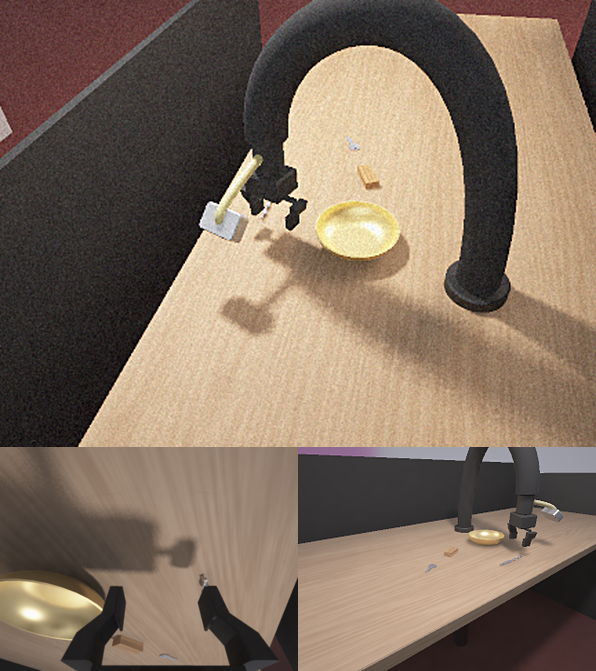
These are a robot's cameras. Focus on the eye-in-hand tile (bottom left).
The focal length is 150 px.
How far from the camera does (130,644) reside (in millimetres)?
283

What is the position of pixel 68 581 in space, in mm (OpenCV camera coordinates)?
(-72, 20, 140)

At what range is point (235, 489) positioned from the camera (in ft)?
0.334

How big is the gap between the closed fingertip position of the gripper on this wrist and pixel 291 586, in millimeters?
149

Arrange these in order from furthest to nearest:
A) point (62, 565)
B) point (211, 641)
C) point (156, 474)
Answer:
point (211, 641) > point (62, 565) > point (156, 474)

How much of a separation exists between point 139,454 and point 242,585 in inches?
6.31

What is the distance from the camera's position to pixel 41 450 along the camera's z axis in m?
0.092

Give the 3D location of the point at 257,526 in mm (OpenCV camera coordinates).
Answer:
(83, -25, 119)

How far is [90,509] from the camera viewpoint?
0.116m

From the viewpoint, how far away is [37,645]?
1.138 ft

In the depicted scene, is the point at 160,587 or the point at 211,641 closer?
the point at 160,587

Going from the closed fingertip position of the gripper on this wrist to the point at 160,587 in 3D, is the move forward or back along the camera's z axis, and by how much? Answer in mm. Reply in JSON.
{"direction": "forward", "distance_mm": 54}

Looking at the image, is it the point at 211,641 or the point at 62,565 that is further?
the point at 211,641

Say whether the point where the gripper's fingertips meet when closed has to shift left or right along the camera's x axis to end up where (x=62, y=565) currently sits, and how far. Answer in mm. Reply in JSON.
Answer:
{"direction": "left", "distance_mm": 101}

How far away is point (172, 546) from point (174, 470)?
6.0 centimetres

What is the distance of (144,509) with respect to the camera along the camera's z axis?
0.114m

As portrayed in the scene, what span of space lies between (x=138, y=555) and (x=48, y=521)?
0.079 metres

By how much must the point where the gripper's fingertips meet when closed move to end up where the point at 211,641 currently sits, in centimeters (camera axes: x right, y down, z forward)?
(10.5, 12.3, 16.0)

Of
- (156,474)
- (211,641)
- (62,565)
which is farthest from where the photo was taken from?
(211,641)

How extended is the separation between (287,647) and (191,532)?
1112 millimetres

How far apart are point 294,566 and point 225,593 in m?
0.068

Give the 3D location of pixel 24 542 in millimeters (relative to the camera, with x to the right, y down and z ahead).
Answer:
(-114, -15, 141)

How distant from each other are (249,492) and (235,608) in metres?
0.153

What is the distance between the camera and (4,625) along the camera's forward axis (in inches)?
10.90

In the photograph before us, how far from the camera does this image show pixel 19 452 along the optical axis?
93 millimetres

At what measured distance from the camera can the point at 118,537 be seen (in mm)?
133
